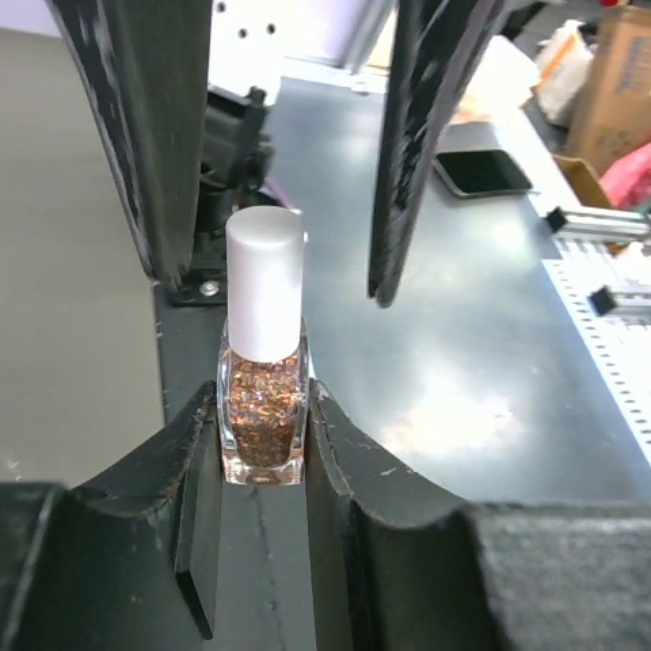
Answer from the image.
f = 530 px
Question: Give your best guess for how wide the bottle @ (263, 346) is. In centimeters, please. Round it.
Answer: 2 centimeters.

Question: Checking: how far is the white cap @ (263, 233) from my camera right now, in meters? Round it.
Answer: 0.10 meters.

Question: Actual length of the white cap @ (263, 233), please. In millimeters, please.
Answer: 33 millimeters.

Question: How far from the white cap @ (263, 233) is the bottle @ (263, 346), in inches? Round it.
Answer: 1 inch.

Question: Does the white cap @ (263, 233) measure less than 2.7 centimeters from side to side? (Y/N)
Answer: Y.

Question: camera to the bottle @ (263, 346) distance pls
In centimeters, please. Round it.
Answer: 11 centimeters.

